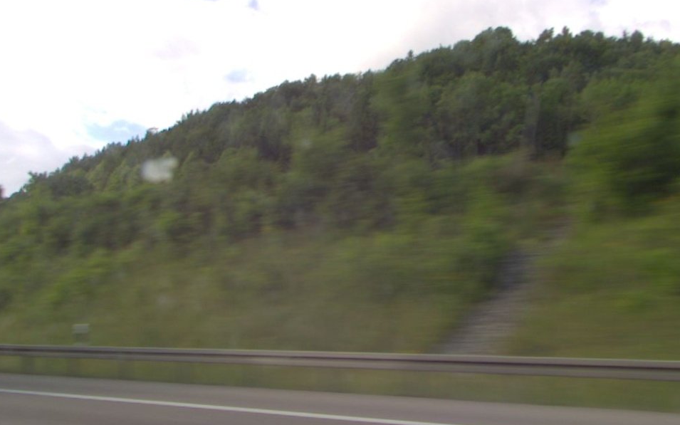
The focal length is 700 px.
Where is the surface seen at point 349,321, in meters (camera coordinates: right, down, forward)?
(0.27, 3.12, 20.65)

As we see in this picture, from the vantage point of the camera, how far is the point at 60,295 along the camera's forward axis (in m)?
28.6

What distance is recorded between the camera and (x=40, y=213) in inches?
1535

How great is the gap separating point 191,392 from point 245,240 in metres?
18.8

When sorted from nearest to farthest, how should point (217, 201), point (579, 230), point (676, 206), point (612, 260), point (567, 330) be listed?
point (567, 330) < point (612, 260) < point (676, 206) < point (579, 230) < point (217, 201)

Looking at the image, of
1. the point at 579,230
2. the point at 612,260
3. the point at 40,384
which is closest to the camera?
the point at 40,384

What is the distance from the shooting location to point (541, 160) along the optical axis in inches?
1163

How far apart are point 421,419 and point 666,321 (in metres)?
9.20

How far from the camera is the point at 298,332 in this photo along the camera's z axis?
775 inches

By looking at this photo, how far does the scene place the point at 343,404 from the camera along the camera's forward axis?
38.7ft

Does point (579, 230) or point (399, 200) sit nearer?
point (579, 230)

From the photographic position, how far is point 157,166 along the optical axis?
39.1 m

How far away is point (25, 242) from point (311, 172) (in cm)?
1748

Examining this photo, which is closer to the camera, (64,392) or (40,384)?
(64,392)

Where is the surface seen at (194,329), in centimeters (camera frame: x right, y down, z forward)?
(-463, 354, 2177)

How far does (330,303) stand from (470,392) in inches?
370

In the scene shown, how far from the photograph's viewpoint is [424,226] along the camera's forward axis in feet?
77.1

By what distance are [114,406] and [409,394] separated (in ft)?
17.7

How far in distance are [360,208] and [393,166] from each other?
3.72 metres

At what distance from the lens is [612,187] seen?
23631 millimetres

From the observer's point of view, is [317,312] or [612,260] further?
[317,312]

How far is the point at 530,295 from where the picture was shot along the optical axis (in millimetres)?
19951

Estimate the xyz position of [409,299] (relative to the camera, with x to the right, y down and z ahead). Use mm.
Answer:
(2106, 2558, 21400)
